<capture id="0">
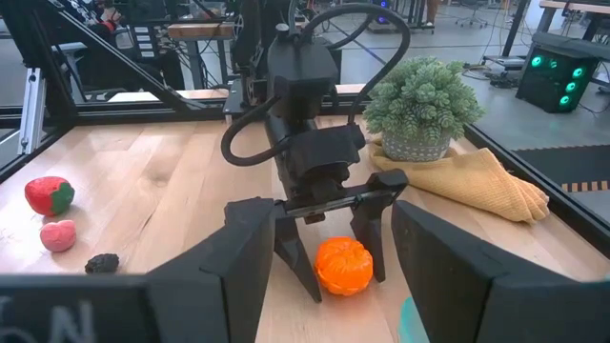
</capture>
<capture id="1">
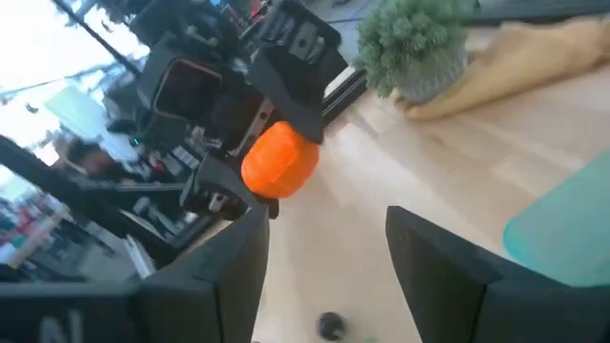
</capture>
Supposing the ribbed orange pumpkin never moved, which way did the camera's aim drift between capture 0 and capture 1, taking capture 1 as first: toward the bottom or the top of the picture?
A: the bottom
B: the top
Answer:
B: the top
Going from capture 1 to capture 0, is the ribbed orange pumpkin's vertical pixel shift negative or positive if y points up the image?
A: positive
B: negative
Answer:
B: negative
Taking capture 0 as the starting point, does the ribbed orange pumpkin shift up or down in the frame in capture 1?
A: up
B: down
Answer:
A: up
